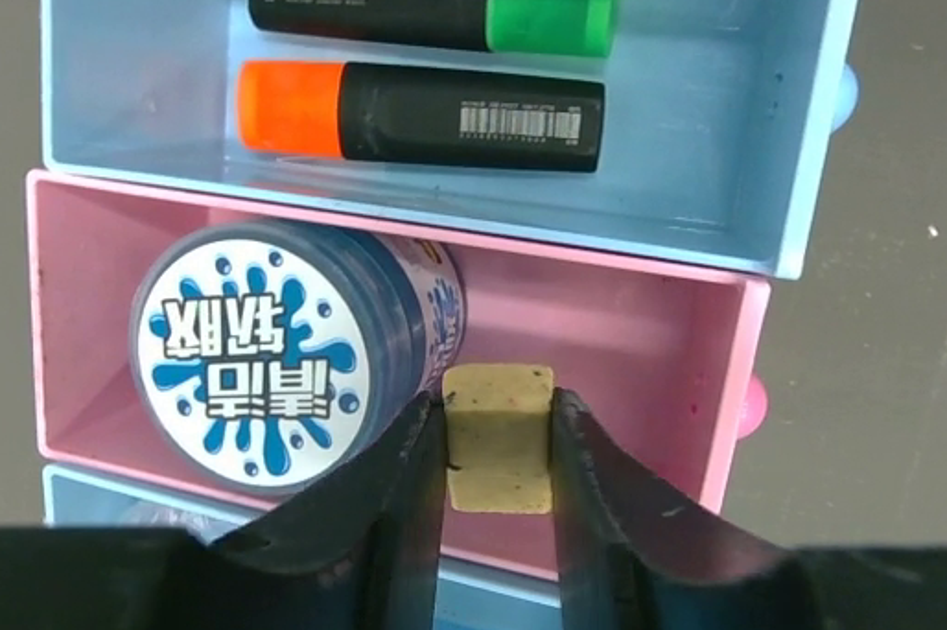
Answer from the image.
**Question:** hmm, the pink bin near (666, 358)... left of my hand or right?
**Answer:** right

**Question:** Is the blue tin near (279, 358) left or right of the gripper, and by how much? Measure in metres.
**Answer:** 0.048 metres to the left

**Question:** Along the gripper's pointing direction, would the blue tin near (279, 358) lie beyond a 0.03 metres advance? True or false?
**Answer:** false

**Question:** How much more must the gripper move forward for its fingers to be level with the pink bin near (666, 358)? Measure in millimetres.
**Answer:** 45 millimetres

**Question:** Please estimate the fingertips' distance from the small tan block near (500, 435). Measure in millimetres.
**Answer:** 14 millimetres

